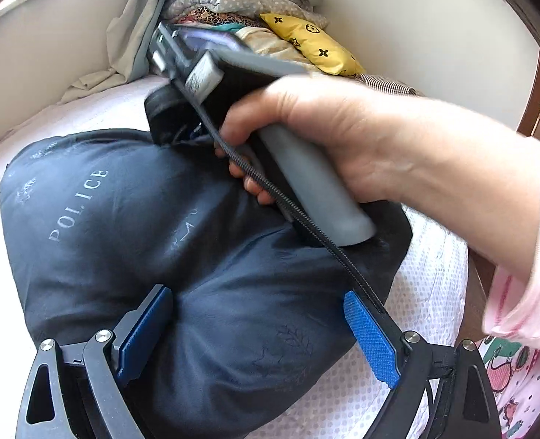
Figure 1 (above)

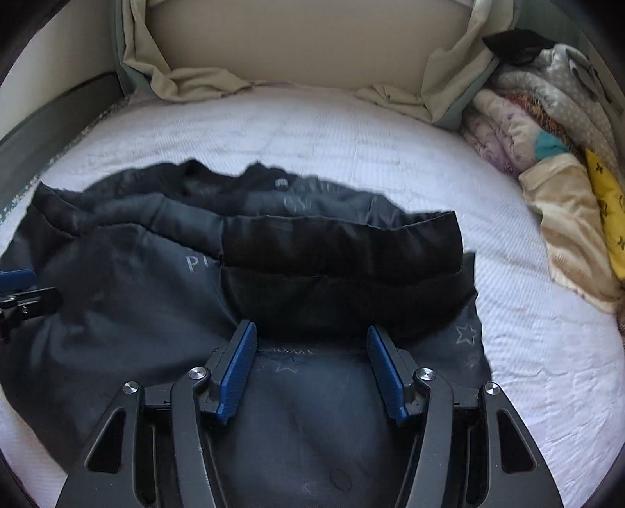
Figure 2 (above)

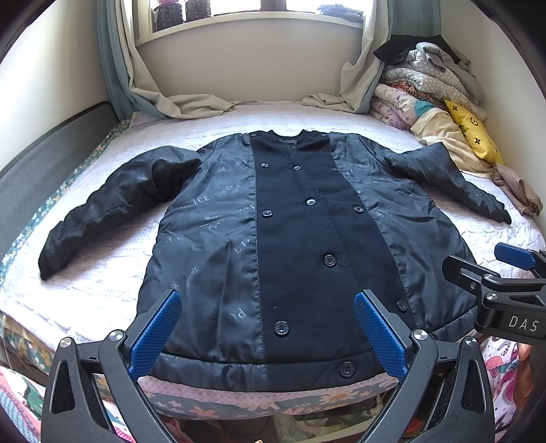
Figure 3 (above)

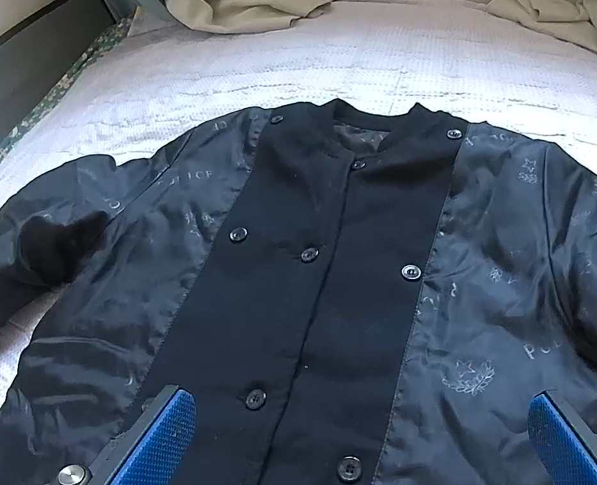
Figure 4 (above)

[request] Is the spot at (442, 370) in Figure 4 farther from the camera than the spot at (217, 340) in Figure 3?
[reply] yes
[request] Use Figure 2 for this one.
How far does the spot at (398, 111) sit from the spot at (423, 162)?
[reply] 0.352 m
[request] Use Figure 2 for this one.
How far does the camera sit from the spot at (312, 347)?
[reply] 0.125 m
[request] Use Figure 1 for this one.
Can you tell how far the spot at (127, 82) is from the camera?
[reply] 0.521 m
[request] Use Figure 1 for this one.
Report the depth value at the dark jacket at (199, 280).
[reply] 0.111 m
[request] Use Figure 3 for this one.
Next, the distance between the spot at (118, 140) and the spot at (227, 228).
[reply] 0.927 m
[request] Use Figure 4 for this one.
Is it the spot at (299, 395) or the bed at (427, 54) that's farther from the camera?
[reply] the bed at (427, 54)
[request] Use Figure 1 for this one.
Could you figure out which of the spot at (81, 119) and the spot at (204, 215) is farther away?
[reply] the spot at (81, 119)
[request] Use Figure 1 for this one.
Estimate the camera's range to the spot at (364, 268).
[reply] 0.110 m
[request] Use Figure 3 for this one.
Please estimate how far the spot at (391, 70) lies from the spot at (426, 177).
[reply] 0.760 m
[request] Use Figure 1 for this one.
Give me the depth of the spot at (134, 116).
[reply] 0.346 m
